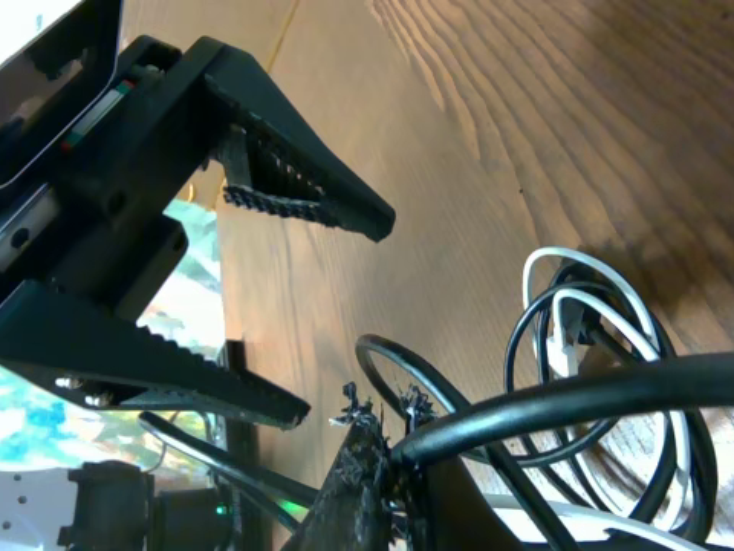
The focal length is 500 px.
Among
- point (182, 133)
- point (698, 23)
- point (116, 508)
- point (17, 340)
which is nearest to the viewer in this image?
point (17, 340)

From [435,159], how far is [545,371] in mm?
170

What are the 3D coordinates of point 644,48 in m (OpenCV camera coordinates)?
(0.122, -0.100, 0.211)

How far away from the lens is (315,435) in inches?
16.20

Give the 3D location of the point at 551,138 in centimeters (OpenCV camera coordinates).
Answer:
(9.4, -7.0, 24.9)

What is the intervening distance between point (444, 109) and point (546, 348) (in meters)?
0.188

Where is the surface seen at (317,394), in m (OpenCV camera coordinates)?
(-0.042, 0.100, 0.423)

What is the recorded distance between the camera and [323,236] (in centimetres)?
46.6

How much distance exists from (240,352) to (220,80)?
487 mm

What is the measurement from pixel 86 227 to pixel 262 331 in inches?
16.77

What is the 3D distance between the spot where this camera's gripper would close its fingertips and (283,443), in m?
0.395

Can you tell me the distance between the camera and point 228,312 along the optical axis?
27.40 inches

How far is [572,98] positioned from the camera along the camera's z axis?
24.1 centimetres

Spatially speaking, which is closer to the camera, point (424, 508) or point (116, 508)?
point (424, 508)

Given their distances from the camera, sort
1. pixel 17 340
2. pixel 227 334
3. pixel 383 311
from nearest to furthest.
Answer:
pixel 17 340 < pixel 383 311 < pixel 227 334

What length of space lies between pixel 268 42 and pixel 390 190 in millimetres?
460

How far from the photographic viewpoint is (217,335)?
115.5 cm

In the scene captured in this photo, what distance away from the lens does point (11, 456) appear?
1.261m

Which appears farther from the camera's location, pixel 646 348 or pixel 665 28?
pixel 665 28

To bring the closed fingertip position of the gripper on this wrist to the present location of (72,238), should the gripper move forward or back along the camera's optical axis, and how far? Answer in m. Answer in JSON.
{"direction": "forward", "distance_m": 0.052}

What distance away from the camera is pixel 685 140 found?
189mm

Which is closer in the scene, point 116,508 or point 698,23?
point 698,23

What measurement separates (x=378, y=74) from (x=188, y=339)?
34.70 inches

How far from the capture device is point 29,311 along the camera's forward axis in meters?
0.125

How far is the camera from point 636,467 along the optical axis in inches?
7.25

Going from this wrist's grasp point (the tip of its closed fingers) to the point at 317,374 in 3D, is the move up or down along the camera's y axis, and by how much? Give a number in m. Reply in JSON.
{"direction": "down", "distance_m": 0.050}

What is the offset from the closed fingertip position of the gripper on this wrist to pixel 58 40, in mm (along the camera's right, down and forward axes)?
(-67, -83, 9)
